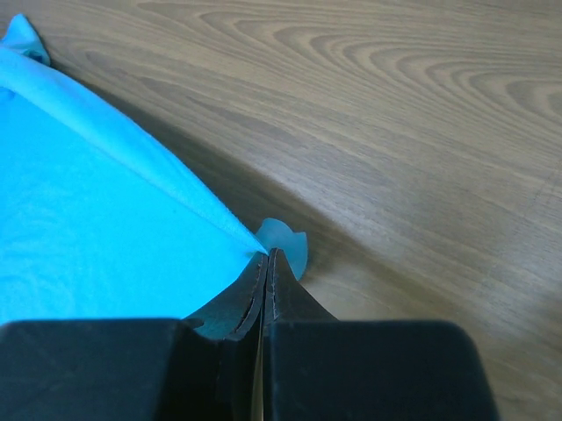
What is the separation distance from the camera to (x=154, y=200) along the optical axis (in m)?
0.321

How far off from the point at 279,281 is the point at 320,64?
204 millimetres

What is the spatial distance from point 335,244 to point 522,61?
0.501 ft

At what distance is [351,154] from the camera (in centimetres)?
23.7

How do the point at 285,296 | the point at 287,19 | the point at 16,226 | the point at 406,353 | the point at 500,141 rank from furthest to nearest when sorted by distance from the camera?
the point at 16,226
the point at 287,19
the point at 500,141
the point at 285,296
the point at 406,353

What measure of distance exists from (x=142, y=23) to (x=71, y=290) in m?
0.294

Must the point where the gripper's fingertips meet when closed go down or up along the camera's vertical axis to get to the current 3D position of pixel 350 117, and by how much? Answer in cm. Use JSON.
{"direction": "up", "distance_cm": 8.6}

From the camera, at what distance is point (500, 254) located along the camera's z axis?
188mm

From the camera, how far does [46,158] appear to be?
413mm

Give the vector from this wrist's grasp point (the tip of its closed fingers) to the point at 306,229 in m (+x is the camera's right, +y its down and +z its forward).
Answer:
(0.022, -0.008, 0.097)

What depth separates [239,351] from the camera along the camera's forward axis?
5.0 centimetres

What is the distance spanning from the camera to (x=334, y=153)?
24.3 cm

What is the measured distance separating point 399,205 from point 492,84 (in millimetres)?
88

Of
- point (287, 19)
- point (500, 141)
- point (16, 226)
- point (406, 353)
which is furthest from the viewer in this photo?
point (16, 226)

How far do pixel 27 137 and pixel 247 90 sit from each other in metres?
0.334

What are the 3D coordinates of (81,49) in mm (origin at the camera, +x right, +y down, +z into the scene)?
(-247, -201, 420)

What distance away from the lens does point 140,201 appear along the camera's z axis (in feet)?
1.080

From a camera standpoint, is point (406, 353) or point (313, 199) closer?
point (406, 353)

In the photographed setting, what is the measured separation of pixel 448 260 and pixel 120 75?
36.9 cm

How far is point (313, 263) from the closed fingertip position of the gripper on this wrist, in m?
0.096

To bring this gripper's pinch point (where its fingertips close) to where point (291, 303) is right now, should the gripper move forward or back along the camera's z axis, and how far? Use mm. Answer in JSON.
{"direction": "back", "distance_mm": 61}

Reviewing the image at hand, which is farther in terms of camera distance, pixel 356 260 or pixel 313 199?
pixel 313 199

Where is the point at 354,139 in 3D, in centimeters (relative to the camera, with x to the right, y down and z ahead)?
(4.9, -5.1, 23.7)

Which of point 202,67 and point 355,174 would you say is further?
point 202,67

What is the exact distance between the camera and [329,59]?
25.5cm

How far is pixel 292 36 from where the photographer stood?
10.76 inches

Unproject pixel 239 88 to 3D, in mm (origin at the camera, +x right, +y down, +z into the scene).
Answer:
(-37, -105, 292)
